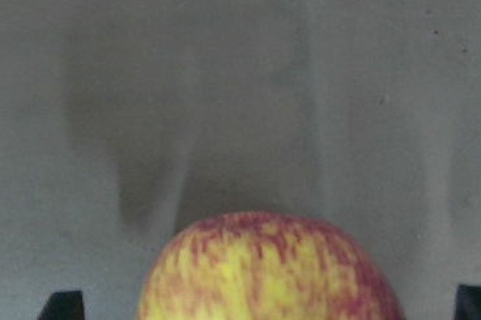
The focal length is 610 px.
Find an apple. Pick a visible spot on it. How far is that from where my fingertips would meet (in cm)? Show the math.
Where the fingertips would meet: pixel (265, 303), depth: about 16.0 cm
Apple: pixel (265, 306), depth: about 11.1 cm
Ahead = object depth - fingertip depth = 11.1 - 16.0 = -4.9 cm
Right of the fingertips: about -0.4 cm
Down from the fingertips: about -1.7 cm
Total distance = sqrt(ahead^2 + right^2 + down^2) = sqrt((-4.9)^2 + (-0.4)^2 + (-1.7)^2) = 5.2 cm
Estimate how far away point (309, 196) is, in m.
0.175
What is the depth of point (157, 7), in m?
0.168
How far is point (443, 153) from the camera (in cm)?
17.5
